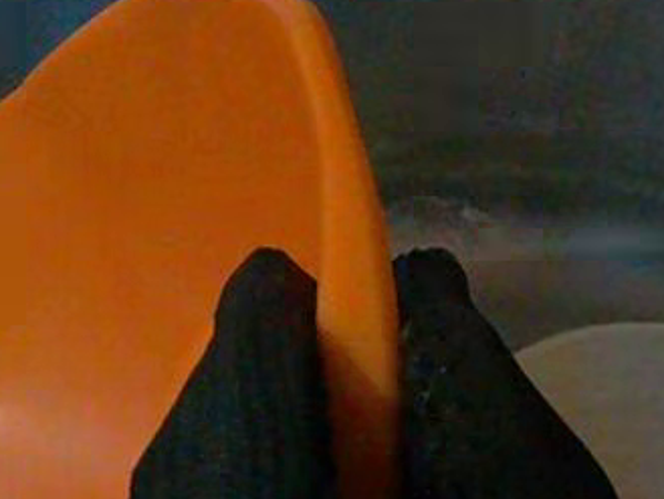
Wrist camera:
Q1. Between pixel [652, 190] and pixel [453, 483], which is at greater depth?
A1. Pixel [652, 190]

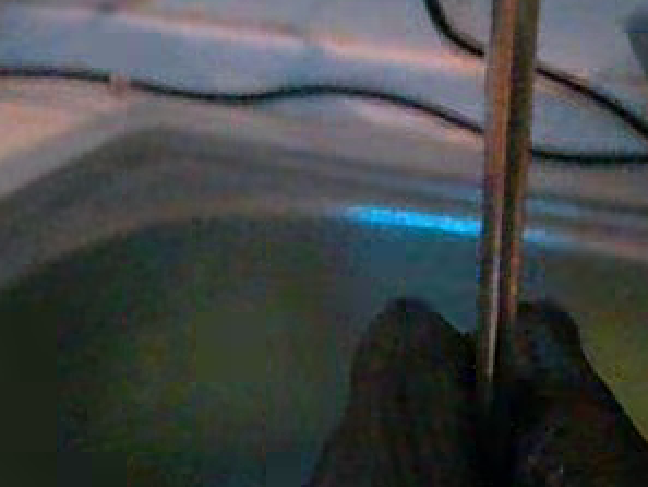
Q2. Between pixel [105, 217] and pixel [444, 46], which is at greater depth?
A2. Pixel [444, 46]

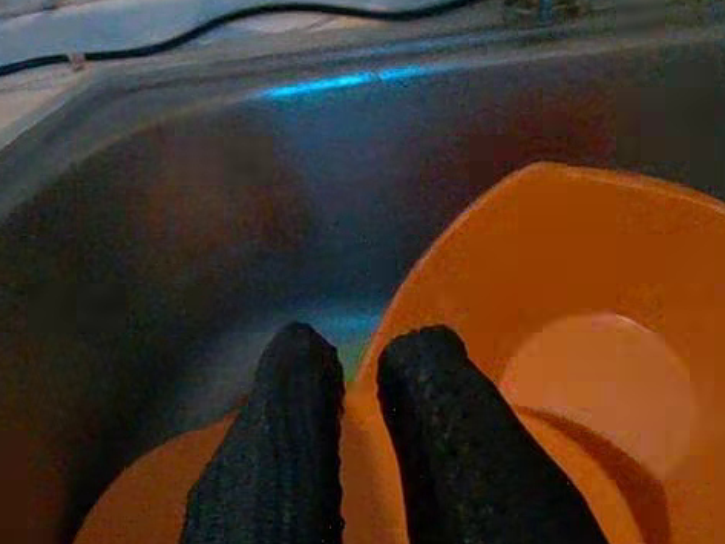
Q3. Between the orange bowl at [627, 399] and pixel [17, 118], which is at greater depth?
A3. Pixel [17, 118]

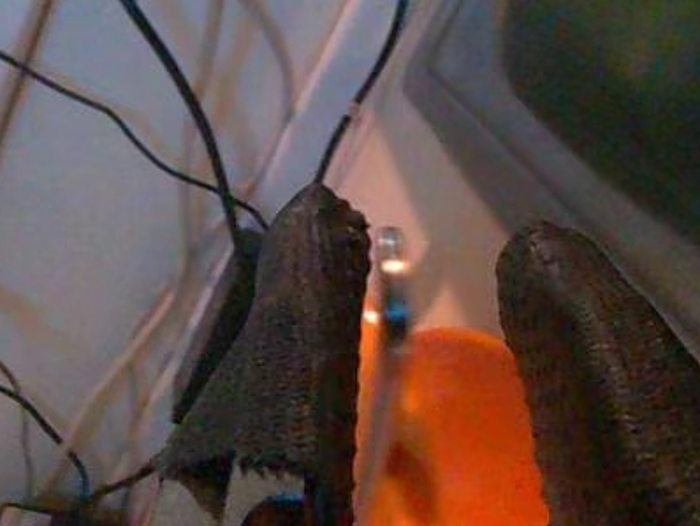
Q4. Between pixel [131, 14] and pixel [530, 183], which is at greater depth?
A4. Pixel [131, 14]

